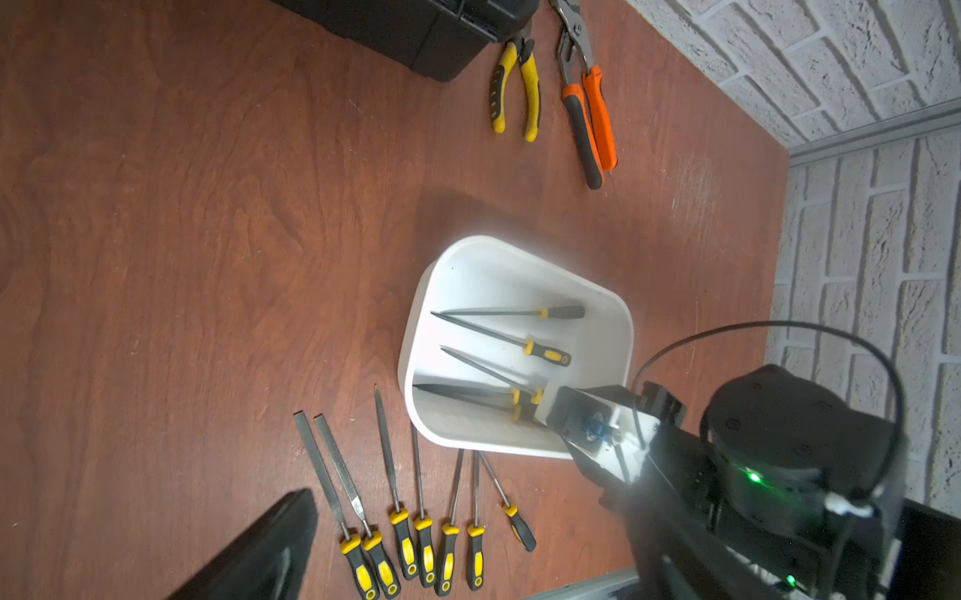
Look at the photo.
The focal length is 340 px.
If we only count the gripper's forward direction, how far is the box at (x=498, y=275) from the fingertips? 0.270 metres in the pointing direction.
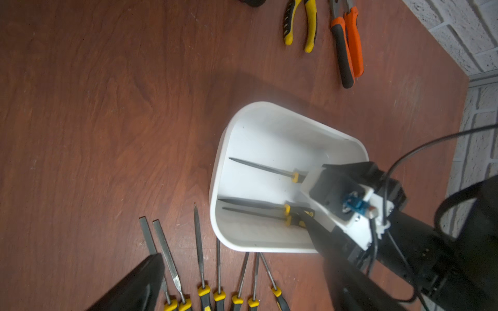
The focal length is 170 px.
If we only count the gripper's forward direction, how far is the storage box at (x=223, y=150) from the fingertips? 0.107 metres in the pointing direction.
